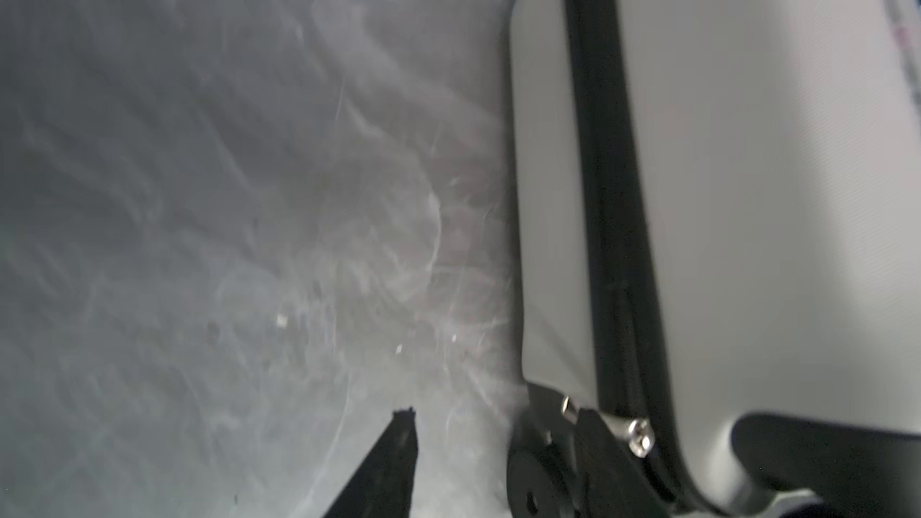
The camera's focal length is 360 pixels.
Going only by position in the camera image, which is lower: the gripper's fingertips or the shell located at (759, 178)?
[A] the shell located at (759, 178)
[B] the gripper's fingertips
[B] the gripper's fingertips
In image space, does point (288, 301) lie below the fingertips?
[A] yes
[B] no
[B] no
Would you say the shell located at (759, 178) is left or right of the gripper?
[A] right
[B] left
[A] right
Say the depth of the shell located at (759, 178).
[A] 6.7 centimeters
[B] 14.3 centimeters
[B] 14.3 centimeters
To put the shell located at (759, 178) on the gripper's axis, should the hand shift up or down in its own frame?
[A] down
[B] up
[B] up
